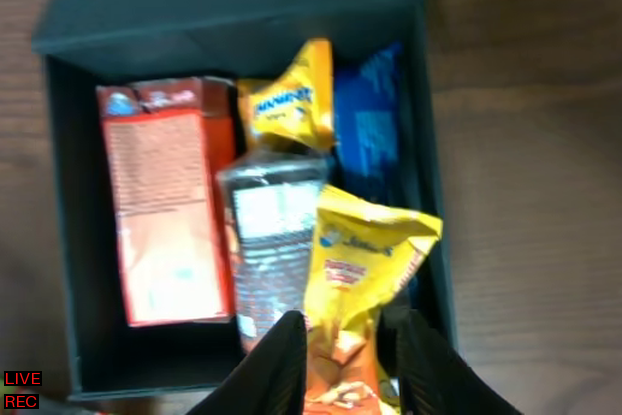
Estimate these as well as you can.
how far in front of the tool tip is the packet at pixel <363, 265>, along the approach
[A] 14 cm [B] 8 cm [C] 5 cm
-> B
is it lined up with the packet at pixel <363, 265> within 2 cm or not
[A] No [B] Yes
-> A
